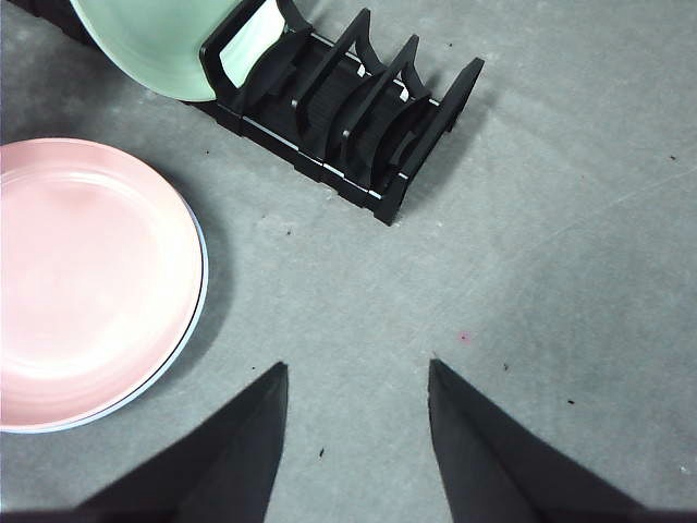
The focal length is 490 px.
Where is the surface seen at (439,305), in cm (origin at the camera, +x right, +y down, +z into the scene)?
(6.4, 3.6, 38.2)

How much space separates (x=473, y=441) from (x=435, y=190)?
1.126 feet

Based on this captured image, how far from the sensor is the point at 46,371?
1.104ft

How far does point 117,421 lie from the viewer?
1.104 ft

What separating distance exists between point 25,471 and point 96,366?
0.256ft

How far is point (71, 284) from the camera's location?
35.8 cm

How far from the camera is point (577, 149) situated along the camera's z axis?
43.8cm

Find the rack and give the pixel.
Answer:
(349, 109)

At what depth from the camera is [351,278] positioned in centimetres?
38.3

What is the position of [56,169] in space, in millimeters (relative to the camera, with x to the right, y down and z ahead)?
(-227, -68, 373)

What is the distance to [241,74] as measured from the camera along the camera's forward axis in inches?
15.73

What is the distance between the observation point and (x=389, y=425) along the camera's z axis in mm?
351

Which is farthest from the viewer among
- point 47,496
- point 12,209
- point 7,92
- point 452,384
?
point 7,92

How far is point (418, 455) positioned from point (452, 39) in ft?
1.212

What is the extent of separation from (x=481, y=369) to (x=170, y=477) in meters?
0.323

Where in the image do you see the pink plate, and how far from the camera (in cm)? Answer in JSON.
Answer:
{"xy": [88, 283], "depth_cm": 35.9}

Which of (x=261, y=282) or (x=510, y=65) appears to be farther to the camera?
(x=510, y=65)

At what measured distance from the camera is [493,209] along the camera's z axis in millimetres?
413

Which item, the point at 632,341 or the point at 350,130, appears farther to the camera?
the point at 632,341
